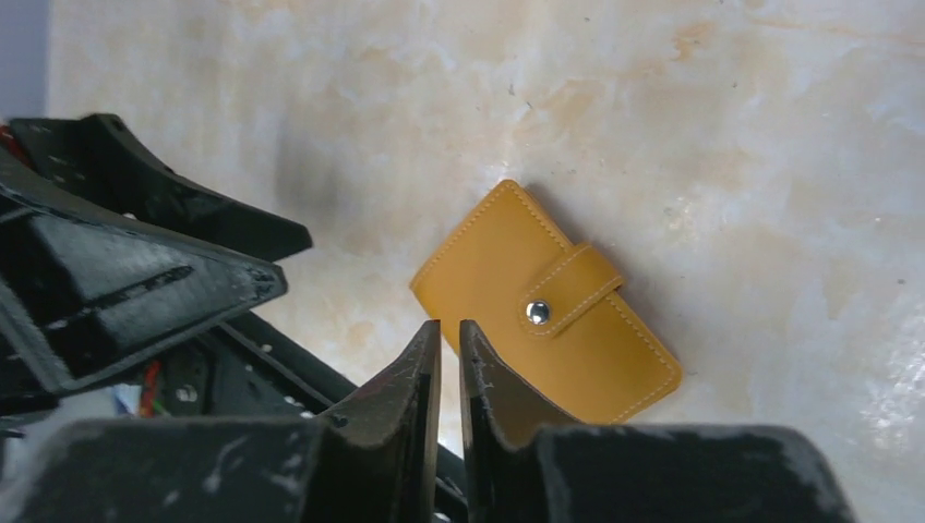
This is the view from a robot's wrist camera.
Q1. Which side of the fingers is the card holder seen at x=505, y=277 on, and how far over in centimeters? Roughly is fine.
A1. right 2

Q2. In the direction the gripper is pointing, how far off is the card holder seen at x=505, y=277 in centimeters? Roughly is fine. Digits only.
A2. 4

